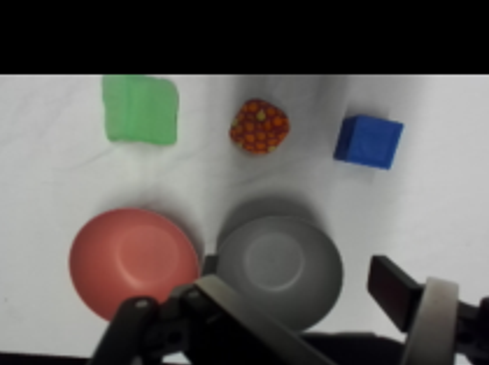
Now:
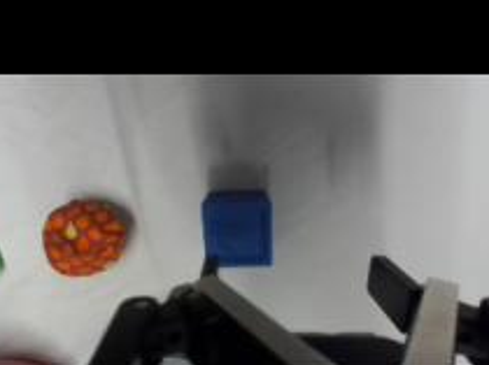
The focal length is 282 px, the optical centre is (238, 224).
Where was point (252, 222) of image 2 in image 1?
[385, 135]
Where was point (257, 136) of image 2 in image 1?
[387, 87]
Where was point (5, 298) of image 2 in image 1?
[167, 166]
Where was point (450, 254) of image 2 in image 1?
[488, 202]
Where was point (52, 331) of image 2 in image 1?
[192, 200]
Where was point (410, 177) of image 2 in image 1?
[477, 141]
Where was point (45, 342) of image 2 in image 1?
[183, 209]
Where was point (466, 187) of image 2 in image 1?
out of view
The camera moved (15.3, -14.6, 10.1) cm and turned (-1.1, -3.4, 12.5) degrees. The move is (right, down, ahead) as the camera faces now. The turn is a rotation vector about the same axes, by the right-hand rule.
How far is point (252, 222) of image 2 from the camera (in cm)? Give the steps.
In image 1: (385, 135)
Lens distortion: small
With the camera's turn undone = (385, 135) rotated by (1.1, 3.4, -12.5) degrees = (383, 93)
Disparity in x = 383 - 252 = 131 px
Pixels from centre = 383 - 238 = 145 px
Depth = (focal length · move right - pixels from centre · move ahead) / disparity = (282 · 15.3 - 145 · 10.1) / 131 = (4314.6 - 1464.5) / 131 = 2850.1 / 131 = 21.8 cm
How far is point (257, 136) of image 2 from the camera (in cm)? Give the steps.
In image 1: (387, 87)
Lens distortion: small
With the camera's turn undone = (387, 87) rotated by (1.1, 3.4, -12.5) degrees = (375, 44)
Disparity in x = 375 - 257 = 118 px
Pixels from centre = 375 - 238 = 137 px
Depth = (focal length · move right - pixels from centre · move ahead) / disparity = (282 · 15.3 - 137 · 10.1) / 118 = (4314.6 - 1383.7) / 118 = 2930.9 / 118 = 24.8 cm
